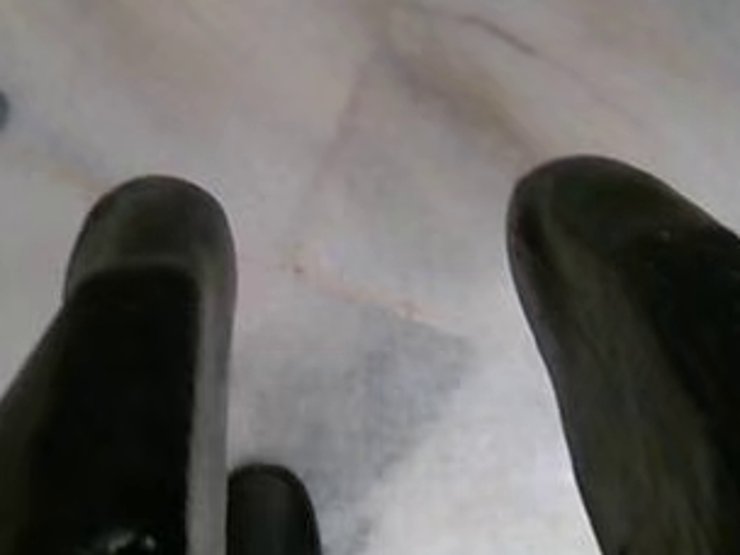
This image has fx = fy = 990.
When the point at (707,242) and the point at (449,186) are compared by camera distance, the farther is the point at (449,186).
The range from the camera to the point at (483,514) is 26.1 inches.
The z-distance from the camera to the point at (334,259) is 25.9 inches.
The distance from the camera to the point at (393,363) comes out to 26.0 inches.
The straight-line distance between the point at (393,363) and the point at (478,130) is 6.6 inches.
